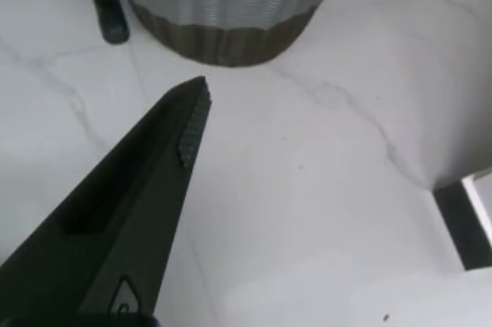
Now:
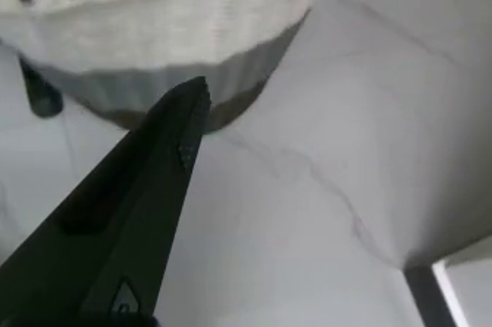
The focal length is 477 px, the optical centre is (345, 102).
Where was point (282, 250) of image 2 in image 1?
[326, 168]
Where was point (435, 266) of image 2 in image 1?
[464, 180]
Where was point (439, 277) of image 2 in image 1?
[468, 188]
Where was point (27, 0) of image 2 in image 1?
out of view
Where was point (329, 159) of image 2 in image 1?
[364, 92]
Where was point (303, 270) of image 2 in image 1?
[344, 186]
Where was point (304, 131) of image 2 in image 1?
[341, 67]
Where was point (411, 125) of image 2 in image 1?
[436, 67]
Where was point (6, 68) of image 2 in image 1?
out of view
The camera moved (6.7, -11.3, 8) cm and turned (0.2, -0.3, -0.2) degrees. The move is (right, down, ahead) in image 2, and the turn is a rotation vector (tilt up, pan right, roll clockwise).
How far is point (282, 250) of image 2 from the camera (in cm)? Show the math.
Match in image 1: (326, 168)
Lens distortion: small
With the camera's turn undone = (326, 168) rotated by (-0.2, 0.3, 0.2) degrees = (328, 170)
Parallax in y = 170 - 250 = -80 px
Pixels from centre = 170 - 102 = 68 px
Depth = (focal length × move down - pixels from centre × move ahead) / parallax = (477 × (-11.3) - 68 × 8) / (-80) = (-5390.1 - 544) / (-80) = -5934.1 / (-80) = 74.2 cm
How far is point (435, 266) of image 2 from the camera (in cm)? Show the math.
Match in image 1: (464, 180)
Lens distortion: small
With the camera's turn undone = (464, 180) rotated by (-0.2, 0.3, 0.2) degrees = (466, 182)
Parallax in y = 182 - 266 = -84 px
Pixels from centre = 182 - 102 = 80 px
Depth = (focal length × move down - pixels from centre × move ahead) / parallax = (477 × (-11.3) - 80 × 8) / (-84) = (-5390.1 - 640) / (-84) = -6030.1 / (-84) = 71.8 cm
